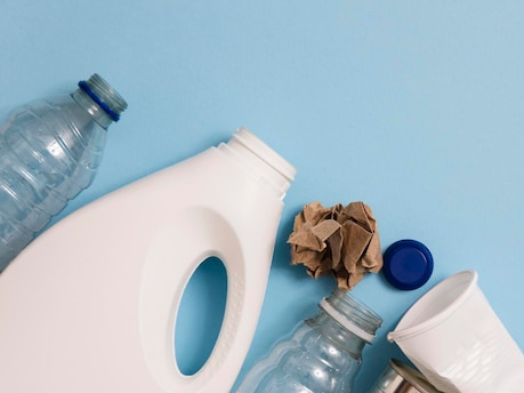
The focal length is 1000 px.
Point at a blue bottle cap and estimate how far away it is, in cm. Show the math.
Pixel: (408, 264)
Endpoints: (383, 269), (433, 261)
Size in the image = √((433 - 383)² + (269 - 261)²) = 51 px
Actual size ≈ 3.3 cm
Distance from the camera = focal length × actual size / size in the image = 1000 × 3.3 / 51 = 64.7 cm
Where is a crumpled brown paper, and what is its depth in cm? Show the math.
Pixel: (337, 242)
Endpoints: (293, 227), (381, 256)
Size in the image = √((381 - 293)² + (256 - 227)²) = 93 px
Actual size ≈ 5.8 cm
Distance from the camera = focal length × actual size / size in the image = 1000 × 5.8 / 93 = 62.4 cm
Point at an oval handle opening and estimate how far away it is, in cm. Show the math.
Pixel: (200, 315)
Endpoints: (185, 375), (215, 257)
Size in the image = √((215 - 185)² + (375 - 257)²) = 122 px
Actual size ≈ 7.8 cm
Distance from the camera = focal length × actual size / size in the image = 1000 × 7.8 / 122 = 63.9 cm
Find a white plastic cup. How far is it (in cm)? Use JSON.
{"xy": [464, 347], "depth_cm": 58.7}
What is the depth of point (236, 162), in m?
0.607
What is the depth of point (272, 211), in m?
0.617
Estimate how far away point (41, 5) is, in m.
0.632
